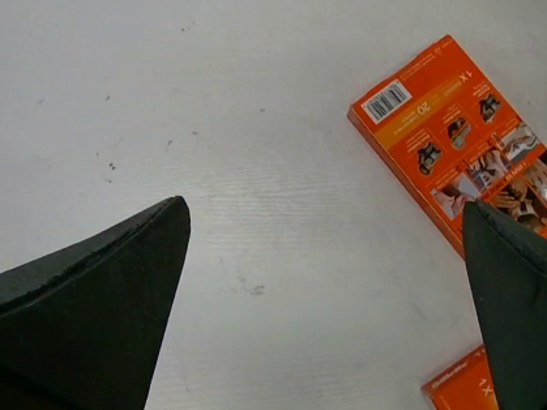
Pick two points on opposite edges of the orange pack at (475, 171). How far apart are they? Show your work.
Actual size: about 10.2 cm
Edge pixels: (427, 213), (529, 127)
Size in pixels = sqrt((529 - 427)^2 + (213 - 127)^2) = 133 px
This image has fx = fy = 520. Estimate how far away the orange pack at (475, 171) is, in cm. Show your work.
Depth = focal length * actual size / size in pixels = 520 * 10.2 / 133 = 39.9 cm
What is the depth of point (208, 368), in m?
0.340
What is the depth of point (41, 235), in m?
0.345
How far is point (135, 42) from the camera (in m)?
0.384
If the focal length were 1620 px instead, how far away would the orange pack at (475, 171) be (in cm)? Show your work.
Depth = focal length * actual size / size in pixels = 1620 * 10.2 / 133 = 124.2 cm
